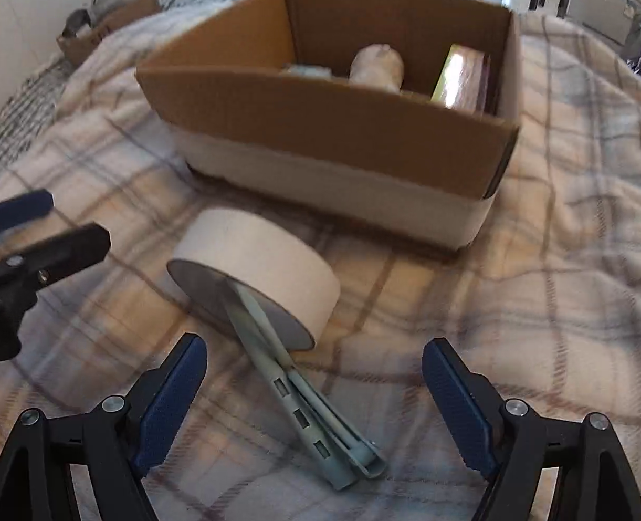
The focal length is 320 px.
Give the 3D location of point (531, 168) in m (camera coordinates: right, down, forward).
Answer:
(0.164, -0.070, 0.206)

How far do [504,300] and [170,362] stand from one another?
0.152 meters

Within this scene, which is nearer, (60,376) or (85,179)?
(60,376)

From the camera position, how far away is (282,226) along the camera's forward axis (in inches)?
8.57

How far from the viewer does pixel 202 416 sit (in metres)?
0.143

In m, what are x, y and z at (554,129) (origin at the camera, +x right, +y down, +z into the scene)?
(0.217, -0.119, 0.224)

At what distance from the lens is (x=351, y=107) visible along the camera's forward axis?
0.121m

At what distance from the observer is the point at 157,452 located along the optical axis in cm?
6.4

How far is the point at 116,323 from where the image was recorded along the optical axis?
15.8 cm

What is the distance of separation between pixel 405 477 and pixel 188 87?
0.206 meters

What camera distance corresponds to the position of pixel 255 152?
0.172 meters

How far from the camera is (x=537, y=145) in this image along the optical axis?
0.218 meters

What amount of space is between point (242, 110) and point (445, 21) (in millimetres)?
196

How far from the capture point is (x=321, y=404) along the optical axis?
0.118 m

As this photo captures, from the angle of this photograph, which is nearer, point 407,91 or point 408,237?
point 408,237

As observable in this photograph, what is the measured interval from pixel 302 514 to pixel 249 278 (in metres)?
0.095

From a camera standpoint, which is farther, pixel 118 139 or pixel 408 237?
pixel 118 139
